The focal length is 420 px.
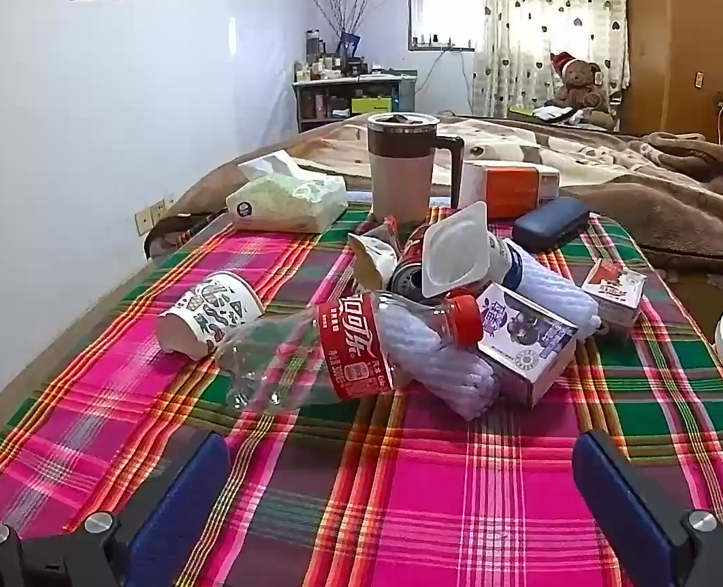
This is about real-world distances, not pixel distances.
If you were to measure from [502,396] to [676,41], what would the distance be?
228.6cm

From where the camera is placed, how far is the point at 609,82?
2.141 meters

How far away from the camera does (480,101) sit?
2.543m

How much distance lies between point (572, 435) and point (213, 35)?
211.9 centimetres

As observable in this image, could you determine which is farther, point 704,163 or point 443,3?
point 443,3

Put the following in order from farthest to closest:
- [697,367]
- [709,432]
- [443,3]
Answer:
[443,3]
[697,367]
[709,432]

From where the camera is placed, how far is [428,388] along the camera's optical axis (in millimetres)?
257

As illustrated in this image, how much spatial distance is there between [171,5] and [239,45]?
0.565m

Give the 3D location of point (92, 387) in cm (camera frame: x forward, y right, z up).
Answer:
(28.3, -22.0, -7.2)

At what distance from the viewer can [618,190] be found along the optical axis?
715mm

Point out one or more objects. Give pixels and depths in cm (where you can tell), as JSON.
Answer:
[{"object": "paper cup", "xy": [207, 314], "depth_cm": 31.6}, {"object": "clear cola bottle", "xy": [333, 352]}]

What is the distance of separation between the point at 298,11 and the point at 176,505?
295.8 cm

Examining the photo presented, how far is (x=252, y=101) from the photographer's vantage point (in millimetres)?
2080

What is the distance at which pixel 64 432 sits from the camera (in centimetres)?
23.8

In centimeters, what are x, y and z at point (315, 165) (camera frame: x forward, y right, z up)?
(99.0, -11.6, 31.3)

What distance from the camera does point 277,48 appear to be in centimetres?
218.9

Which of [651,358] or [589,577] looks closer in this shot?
[589,577]

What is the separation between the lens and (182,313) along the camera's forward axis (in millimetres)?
300
